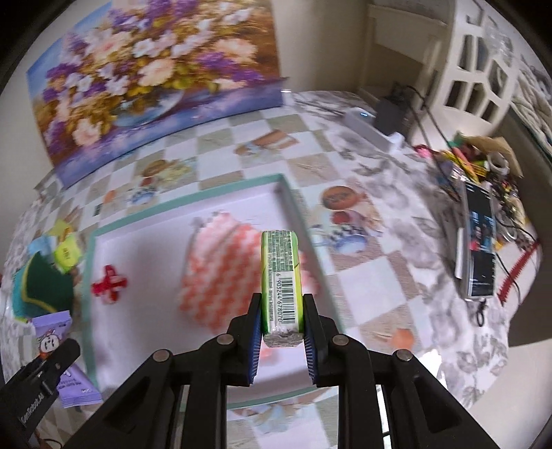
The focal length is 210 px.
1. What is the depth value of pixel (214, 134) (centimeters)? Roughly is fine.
Roughly 34 cm from the viewpoint.
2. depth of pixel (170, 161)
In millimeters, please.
I'd estimate 313 mm.
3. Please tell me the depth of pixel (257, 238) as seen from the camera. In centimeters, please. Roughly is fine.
22 cm from the camera.
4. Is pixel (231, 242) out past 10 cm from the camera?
yep
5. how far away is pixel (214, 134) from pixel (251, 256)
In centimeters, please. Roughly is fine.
Roughly 27 cm.
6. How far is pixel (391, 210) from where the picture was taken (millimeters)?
Roughly 257 mm.
